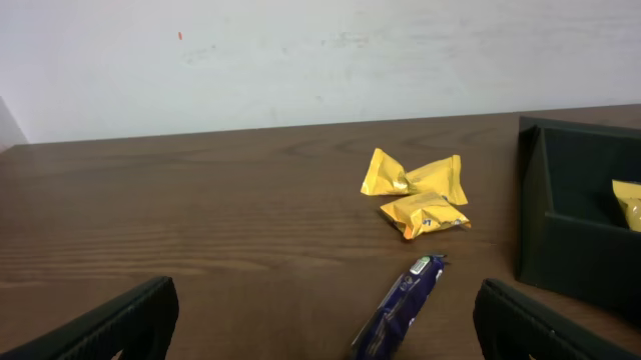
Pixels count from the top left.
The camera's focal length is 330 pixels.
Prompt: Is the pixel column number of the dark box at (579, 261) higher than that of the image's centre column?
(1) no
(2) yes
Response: 2

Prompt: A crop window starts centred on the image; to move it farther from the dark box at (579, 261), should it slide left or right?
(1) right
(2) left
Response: 2

